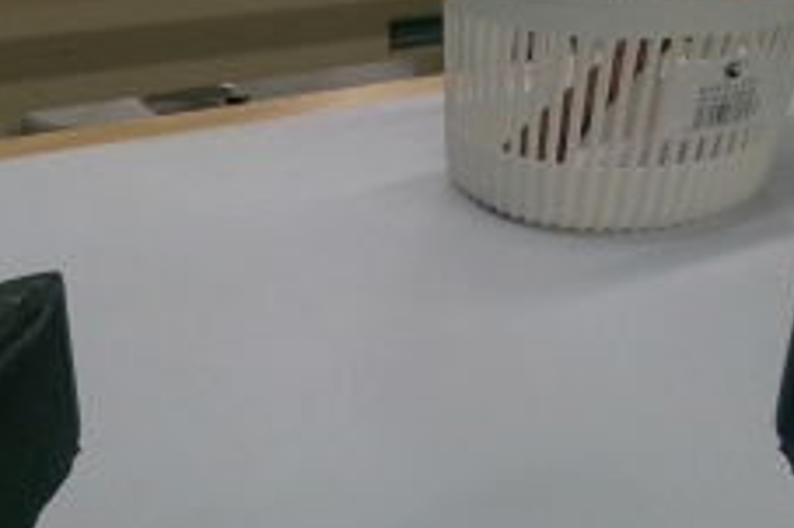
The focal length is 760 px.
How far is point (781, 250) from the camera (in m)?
0.303
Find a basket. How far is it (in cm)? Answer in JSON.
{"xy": [617, 78], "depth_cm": 28.2}
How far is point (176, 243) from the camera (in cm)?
32.0
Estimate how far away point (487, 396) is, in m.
0.230
